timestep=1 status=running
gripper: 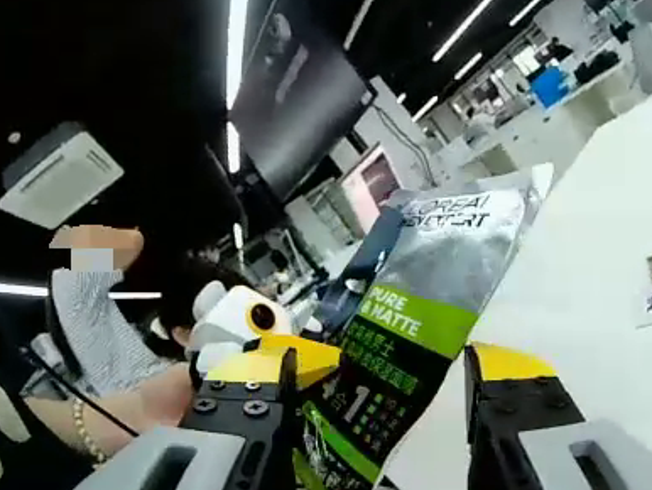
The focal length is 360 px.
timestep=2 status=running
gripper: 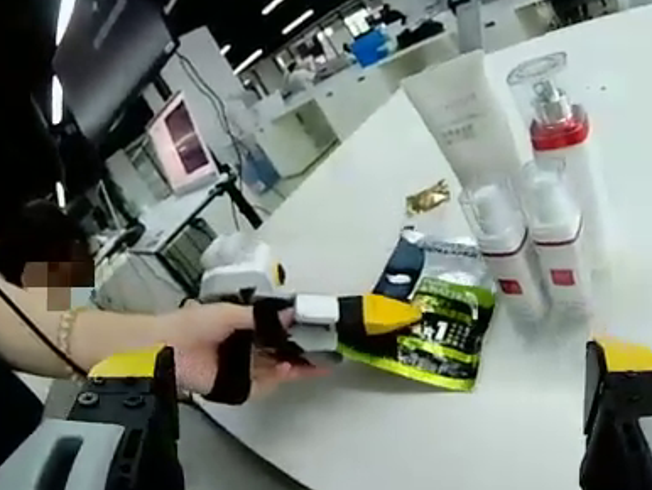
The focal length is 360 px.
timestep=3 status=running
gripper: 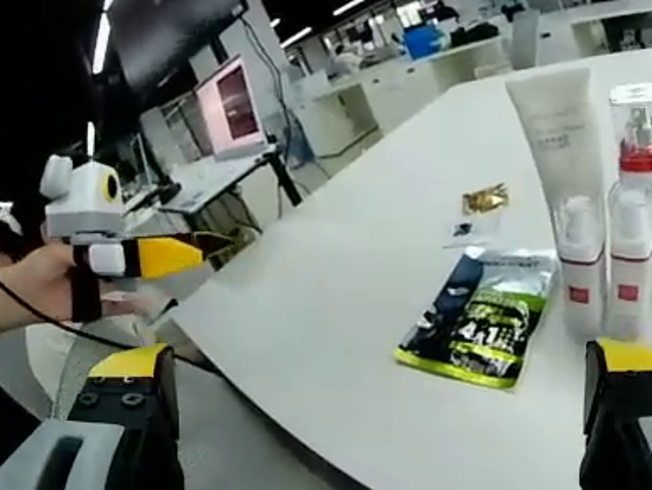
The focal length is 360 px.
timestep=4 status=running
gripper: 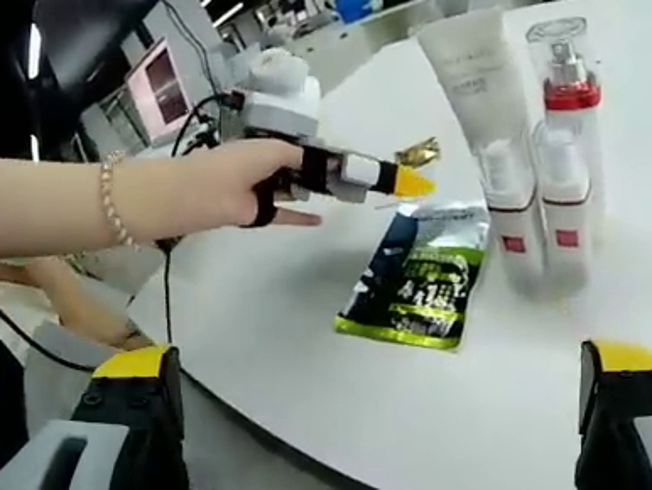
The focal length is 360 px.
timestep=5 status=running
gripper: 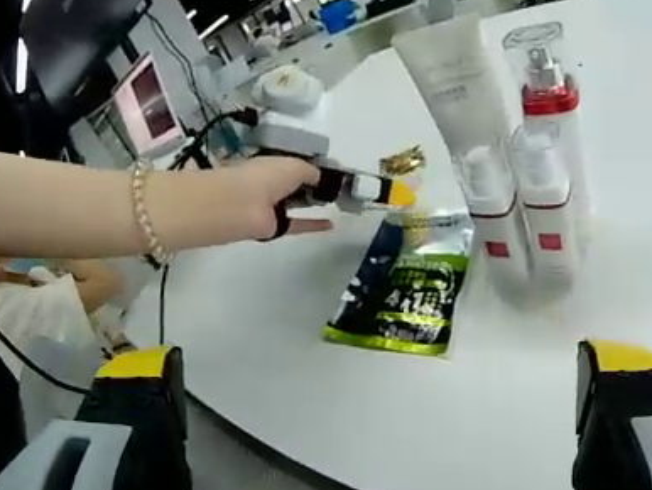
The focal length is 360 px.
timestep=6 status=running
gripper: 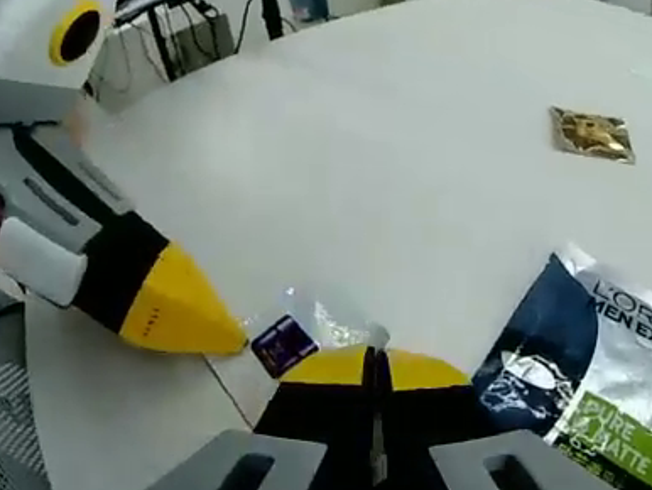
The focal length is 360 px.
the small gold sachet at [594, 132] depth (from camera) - 0.19 m
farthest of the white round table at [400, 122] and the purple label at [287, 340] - The white round table
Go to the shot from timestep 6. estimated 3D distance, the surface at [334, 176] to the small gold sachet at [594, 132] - 0.19 m
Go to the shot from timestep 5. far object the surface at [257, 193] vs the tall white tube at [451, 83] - The surface at [257, 193]
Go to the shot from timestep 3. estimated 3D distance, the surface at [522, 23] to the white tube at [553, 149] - 2.22 m
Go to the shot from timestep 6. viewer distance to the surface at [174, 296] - 0.12 m
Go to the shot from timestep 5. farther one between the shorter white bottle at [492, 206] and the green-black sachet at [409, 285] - The green-black sachet
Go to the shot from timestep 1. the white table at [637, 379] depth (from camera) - 0.21 m
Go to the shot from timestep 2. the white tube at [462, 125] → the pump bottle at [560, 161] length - 0.07 m
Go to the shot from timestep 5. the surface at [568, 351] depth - 0.19 m
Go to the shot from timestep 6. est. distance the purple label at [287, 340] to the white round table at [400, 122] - 0.18 m
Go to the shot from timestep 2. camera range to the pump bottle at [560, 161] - 0.16 m
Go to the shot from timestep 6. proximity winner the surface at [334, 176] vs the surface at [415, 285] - The surface at [415, 285]
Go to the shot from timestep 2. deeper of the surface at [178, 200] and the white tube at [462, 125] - The surface at [178, 200]
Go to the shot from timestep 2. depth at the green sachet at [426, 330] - 0.27 m
